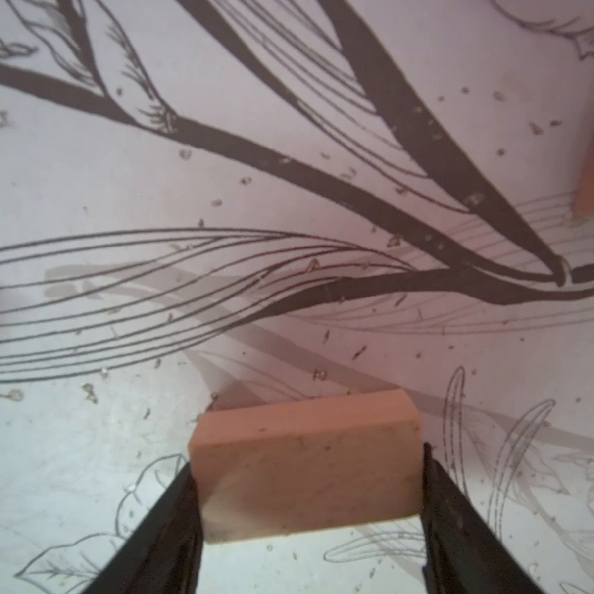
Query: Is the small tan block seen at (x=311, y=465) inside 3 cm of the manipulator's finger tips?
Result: yes
